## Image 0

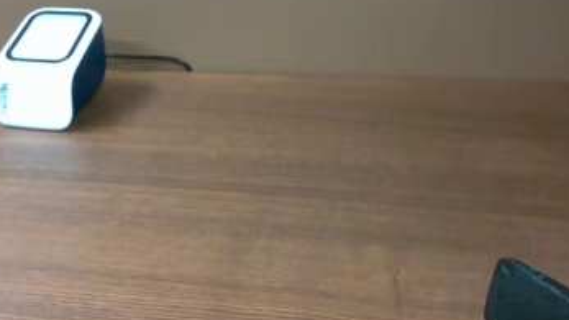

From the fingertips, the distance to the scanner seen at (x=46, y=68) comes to 45 cm.
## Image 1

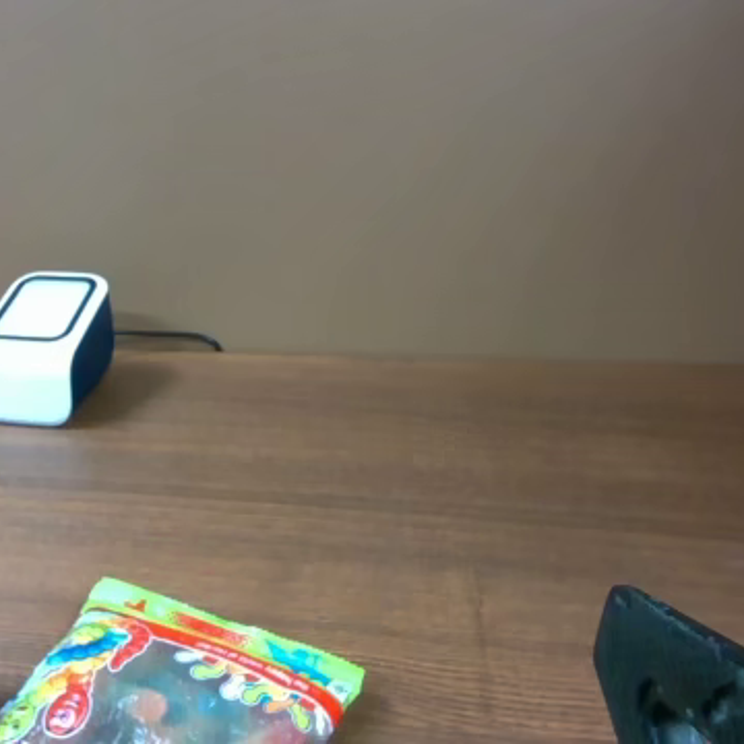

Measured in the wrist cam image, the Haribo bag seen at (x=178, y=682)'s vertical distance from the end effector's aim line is 15 cm down.
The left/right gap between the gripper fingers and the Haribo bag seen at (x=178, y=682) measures 4 cm left.
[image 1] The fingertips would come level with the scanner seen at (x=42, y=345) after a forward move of 39 cm.
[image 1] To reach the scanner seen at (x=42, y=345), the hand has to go left.
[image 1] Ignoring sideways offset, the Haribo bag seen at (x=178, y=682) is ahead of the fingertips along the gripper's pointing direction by 11 cm.
